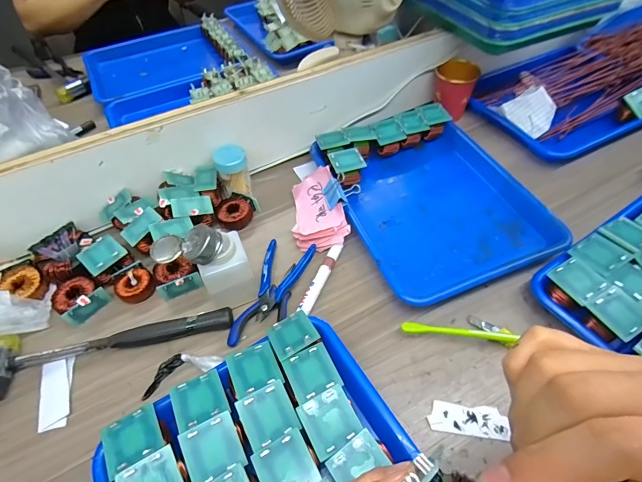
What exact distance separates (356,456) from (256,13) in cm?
106.5

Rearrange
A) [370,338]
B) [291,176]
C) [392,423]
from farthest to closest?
[291,176] → [370,338] → [392,423]

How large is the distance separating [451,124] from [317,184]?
27.4 cm

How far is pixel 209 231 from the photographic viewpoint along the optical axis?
369mm

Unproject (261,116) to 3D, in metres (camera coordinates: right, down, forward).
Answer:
(-0.123, -0.259, 0.745)

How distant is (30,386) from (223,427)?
0.809 ft

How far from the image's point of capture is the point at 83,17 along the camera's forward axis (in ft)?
2.960

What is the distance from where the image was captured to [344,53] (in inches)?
25.47

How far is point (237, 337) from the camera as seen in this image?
40.6 cm

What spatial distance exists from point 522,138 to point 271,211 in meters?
0.444

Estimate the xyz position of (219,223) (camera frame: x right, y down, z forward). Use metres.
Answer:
(-0.143, -0.024, 0.507)

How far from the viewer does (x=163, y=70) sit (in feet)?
2.797

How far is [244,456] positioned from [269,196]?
1.205 ft

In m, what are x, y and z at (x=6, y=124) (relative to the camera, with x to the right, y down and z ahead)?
(-0.430, -0.159, 0.490)

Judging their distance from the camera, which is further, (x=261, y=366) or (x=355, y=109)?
(x=355, y=109)

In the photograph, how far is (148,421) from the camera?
12.62 inches

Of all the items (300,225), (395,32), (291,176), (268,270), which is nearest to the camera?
(268,270)

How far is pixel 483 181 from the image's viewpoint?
55.3 centimetres

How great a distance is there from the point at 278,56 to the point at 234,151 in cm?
41.0

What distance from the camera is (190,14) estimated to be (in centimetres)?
139.4

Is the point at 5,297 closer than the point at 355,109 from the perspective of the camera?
Yes

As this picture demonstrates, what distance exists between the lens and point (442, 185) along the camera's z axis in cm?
55.9

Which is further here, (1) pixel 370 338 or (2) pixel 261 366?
(1) pixel 370 338
